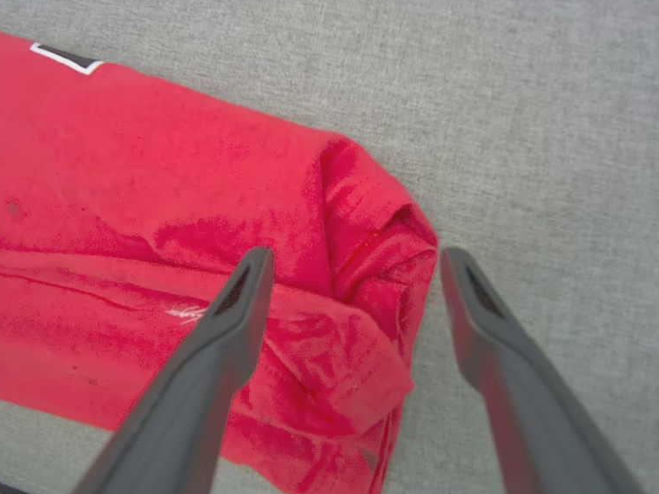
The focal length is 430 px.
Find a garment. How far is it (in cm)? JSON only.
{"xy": [42, 194], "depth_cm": 16.6}
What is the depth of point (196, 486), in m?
0.064
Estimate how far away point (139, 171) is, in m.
0.159
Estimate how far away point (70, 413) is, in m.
0.170
